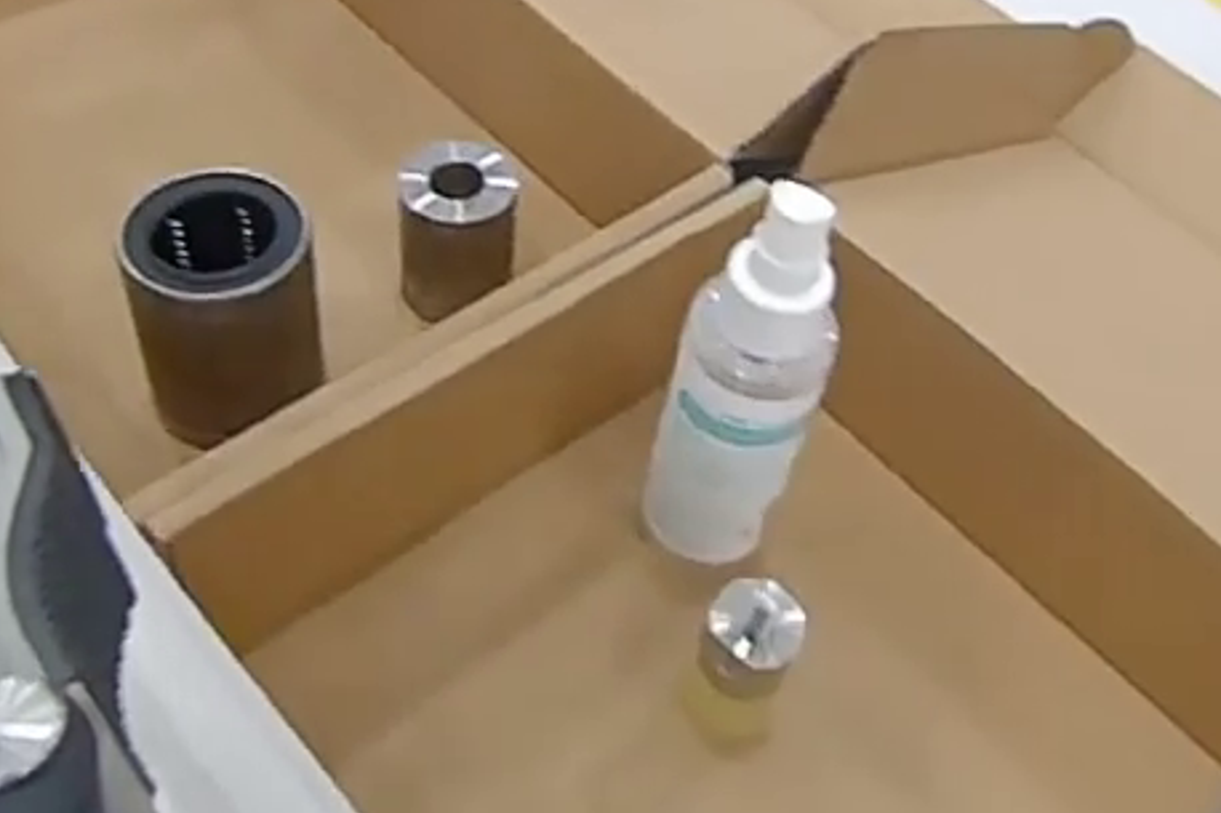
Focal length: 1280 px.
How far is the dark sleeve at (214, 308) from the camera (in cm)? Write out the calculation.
Physical size ~ 4.9 cm
Endpoints: (135, 327), (317, 285)
Size in pixels = sqrt((317 - 135)**2 + (327 - 285)**2) = 187 px
Distance from the camera = focal length * physical size / size in pixels = 1280 * 4.9 / 187 = 33.5 cm
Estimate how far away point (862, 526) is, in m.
0.41
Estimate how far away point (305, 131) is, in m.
0.48
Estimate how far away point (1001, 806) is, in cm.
35.4
